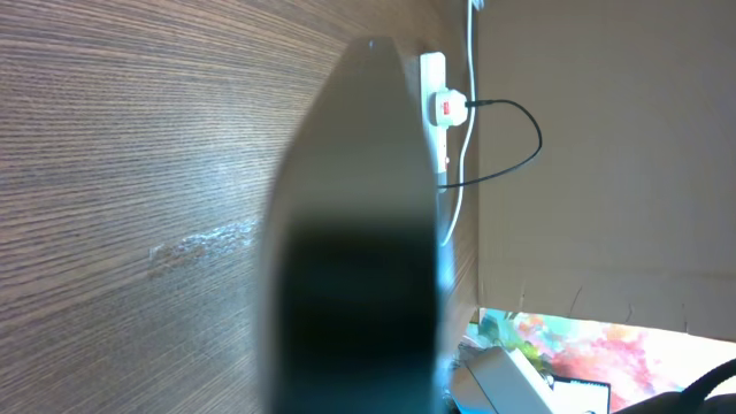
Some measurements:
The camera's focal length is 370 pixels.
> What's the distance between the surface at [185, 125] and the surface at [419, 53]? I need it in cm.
40.3 centimetres.
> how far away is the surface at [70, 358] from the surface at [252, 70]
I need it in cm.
19.0 centimetres.
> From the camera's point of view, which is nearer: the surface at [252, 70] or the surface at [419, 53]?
The surface at [252, 70].
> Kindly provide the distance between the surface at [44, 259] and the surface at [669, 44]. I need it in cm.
95.6 centimetres.
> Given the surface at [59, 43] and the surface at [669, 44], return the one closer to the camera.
The surface at [59, 43].
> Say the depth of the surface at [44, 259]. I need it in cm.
15.3 centimetres.
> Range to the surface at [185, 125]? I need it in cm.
20.9 centimetres.
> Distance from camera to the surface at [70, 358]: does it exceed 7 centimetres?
Yes.
